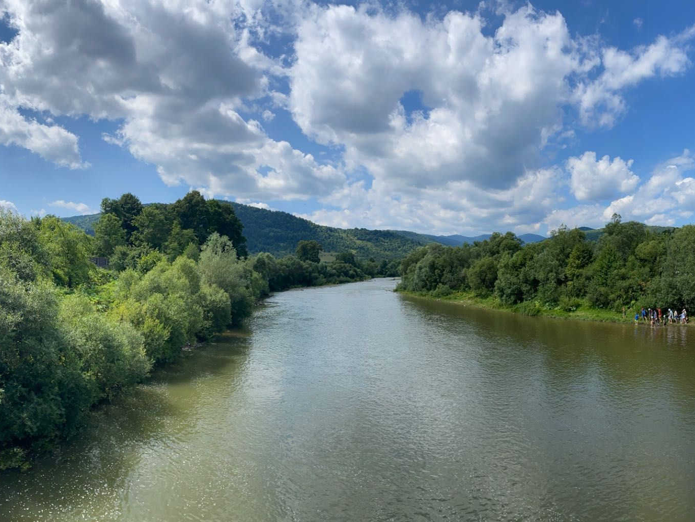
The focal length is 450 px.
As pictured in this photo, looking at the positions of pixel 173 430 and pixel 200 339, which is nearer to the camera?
pixel 173 430

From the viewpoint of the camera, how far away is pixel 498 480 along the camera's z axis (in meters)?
14.4

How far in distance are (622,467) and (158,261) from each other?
46576mm

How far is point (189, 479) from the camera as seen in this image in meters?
14.6

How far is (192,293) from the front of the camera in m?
36.3

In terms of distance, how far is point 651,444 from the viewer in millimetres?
16913

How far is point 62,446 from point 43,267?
51.6 feet

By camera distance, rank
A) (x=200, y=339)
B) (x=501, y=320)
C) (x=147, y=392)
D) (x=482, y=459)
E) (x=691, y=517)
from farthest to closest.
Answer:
(x=501, y=320) > (x=200, y=339) > (x=147, y=392) > (x=482, y=459) > (x=691, y=517)

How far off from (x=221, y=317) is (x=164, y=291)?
750 cm

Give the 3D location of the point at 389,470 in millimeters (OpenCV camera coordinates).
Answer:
(1415, 7102, 15099)

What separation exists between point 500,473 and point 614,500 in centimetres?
324

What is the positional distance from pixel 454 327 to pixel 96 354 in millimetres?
34181

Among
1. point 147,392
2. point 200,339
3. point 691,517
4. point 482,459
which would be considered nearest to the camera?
point 691,517

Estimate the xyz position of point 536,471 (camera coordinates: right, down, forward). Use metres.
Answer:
(6.35, 7.08, 14.97)

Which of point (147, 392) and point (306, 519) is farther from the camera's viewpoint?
point (147, 392)

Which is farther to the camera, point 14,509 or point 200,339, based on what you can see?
point 200,339

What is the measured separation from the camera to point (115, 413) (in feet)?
65.8

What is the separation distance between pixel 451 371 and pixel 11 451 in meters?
21.8

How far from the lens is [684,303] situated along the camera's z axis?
44167 mm

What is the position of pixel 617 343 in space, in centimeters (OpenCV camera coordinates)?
(2153, 661, 3555)

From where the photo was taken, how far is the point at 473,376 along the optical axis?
1034 inches

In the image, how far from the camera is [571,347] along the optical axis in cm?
3455

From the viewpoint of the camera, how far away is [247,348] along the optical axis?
34.2 meters
